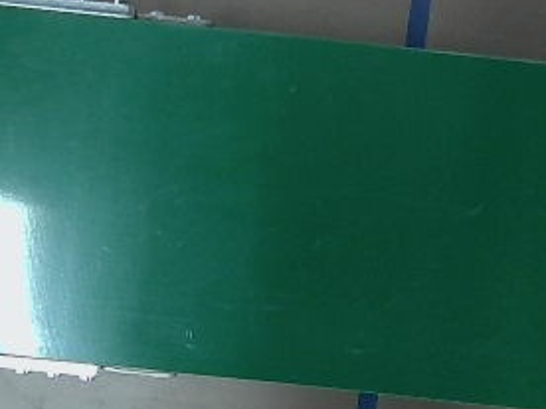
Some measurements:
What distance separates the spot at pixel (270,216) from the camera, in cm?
40cm.
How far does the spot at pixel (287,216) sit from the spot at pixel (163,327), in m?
0.07m.
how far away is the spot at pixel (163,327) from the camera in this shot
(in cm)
40cm.
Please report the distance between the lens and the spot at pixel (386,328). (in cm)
41cm.
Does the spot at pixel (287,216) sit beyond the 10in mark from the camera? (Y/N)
Y.
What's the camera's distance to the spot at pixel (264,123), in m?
0.40m.
